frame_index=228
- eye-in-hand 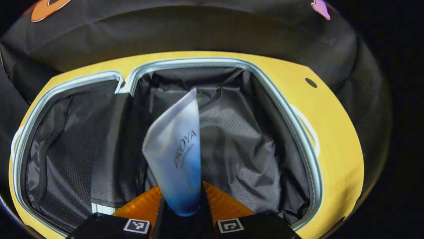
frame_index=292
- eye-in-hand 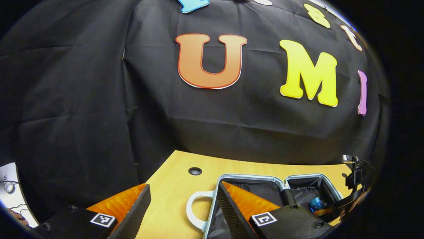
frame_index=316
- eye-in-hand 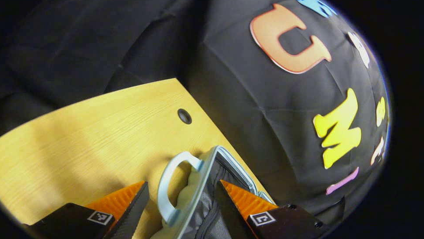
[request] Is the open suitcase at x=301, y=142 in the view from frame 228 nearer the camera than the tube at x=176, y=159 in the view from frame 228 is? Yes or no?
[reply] no
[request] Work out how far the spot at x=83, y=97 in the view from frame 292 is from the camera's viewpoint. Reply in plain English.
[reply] 33.1 cm from the camera.
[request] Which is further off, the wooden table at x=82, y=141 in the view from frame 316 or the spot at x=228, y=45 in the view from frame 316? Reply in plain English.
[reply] Looks like the spot at x=228, y=45 in the view from frame 316.
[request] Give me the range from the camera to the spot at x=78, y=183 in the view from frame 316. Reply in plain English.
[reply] I'd estimate 8.1 cm.
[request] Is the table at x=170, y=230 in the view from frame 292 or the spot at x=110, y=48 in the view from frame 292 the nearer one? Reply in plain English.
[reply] The table at x=170, y=230 in the view from frame 292.
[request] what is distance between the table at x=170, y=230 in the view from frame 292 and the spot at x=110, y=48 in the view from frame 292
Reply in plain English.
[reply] roughly 70.7 cm
